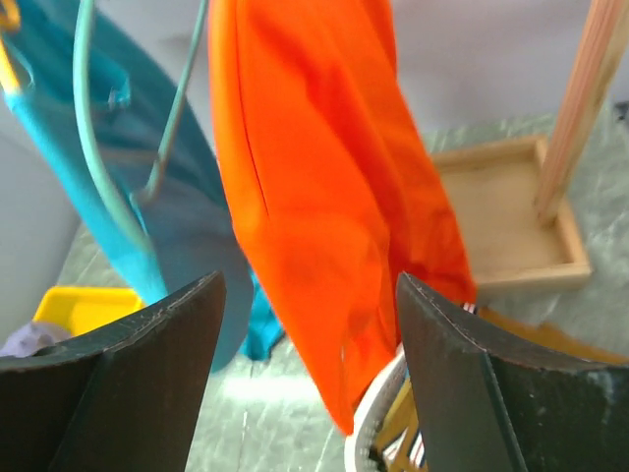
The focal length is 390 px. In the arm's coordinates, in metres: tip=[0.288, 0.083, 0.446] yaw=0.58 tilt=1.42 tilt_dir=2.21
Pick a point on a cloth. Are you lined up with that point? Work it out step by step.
Cloth: at (291, 64)
Where the gripper would land if lowered straight down: (428, 408)
Offset right in the picture ~ -0.010 m
Offset up in the picture ~ 0.124 m
Picture right, in the arm's axes = (cos(yaw), sin(yaw)) = (cos(0.58), sin(0.58)) = (0.836, 0.548)
Picture up, in the arm's axes = (-sin(yaw), cos(yaw)) = (-0.548, 0.836)
Move = offset right * picture right + offset up * picture up = -0.010 * (0.836, 0.548) + 0.124 * (-0.548, 0.836) = (-0.076, 0.098) m
Target = tip + move = (0.288, 0.083) + (-0.076, 0.098) = (0.212, 0.181) m
Distance to move = sqrt((-0.076)**2 + 0.098**2) = 0.124 m
Lined up (within 0.02 m)? 0.124 >= 0.02, so no
